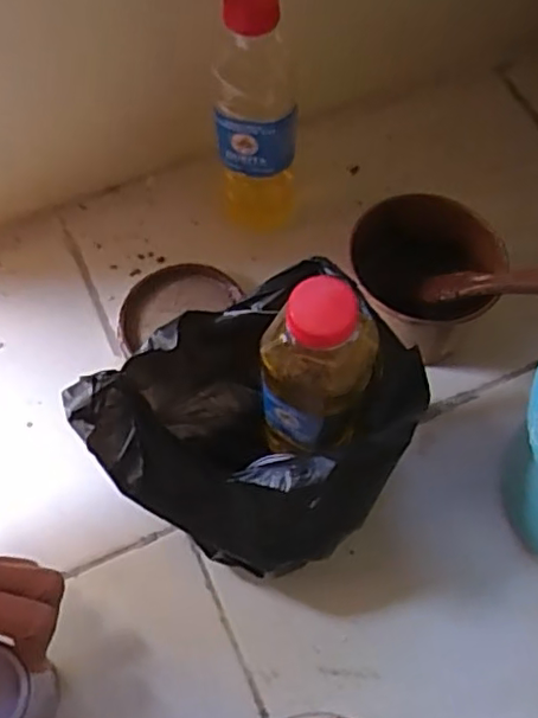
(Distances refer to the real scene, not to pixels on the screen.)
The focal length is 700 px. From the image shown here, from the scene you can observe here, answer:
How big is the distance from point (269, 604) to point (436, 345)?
0.666 feet

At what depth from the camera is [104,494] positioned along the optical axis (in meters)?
0.465

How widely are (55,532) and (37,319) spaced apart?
0.163m

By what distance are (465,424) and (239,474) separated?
0.196 metres

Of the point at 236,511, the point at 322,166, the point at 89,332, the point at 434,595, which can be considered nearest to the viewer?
the point at 236,511

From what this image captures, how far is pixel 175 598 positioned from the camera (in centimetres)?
43.7

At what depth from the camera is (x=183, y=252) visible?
21.42 inches

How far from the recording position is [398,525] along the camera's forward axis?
0.449 m

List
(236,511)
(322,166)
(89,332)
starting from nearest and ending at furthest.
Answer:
(236,511) → (89,332) → (322,166)

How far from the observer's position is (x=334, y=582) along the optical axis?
1.444ft

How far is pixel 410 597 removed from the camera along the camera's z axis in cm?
43.5

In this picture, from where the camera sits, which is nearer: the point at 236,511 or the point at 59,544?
the point at 236,511

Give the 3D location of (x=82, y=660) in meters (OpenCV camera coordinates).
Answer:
(-0.113, 0.182, 0.420)

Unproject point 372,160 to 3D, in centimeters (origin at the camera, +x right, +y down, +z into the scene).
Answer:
(8.6, -16.4, 58.3)

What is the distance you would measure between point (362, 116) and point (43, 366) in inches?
13.08

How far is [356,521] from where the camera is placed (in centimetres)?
39.1

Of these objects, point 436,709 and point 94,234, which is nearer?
point 436,709

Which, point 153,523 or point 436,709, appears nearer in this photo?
point 436,709

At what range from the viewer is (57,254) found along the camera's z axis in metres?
0.554

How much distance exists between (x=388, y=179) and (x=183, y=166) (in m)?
0.168

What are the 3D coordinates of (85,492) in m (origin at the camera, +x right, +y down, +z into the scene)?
(-0.122, 0.089, 0.466)

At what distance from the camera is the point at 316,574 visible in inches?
17.44

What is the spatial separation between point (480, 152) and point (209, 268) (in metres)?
0.248
